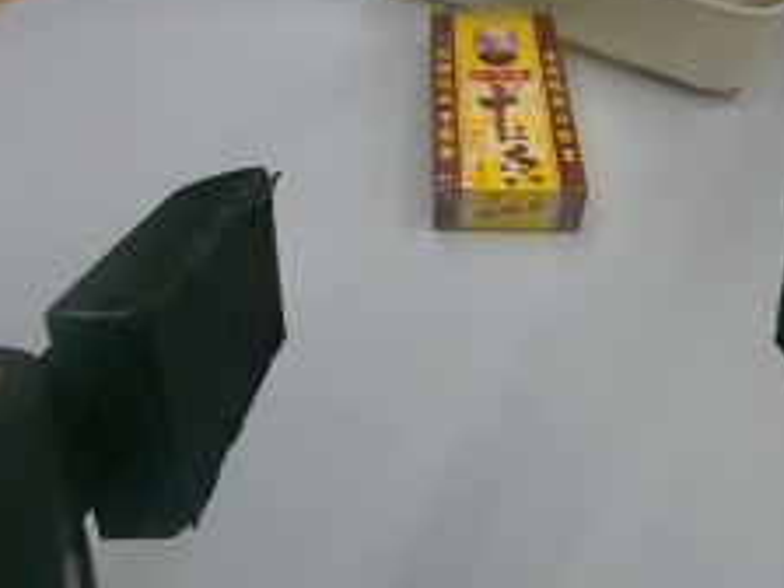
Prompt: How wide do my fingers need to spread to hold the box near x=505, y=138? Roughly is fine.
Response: 6cm

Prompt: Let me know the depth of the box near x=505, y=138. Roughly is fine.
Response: 30cm

